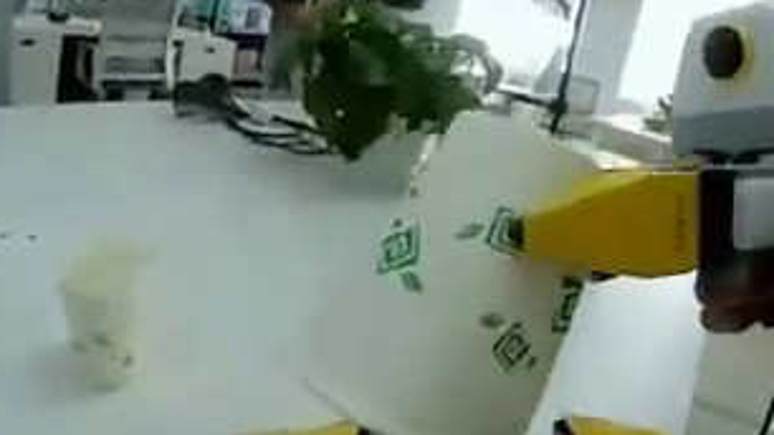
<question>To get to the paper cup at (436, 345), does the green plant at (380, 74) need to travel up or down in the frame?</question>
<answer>down</answer>
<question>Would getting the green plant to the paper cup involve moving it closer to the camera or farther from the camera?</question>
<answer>closer</answer>
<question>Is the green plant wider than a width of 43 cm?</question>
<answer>no</answer>
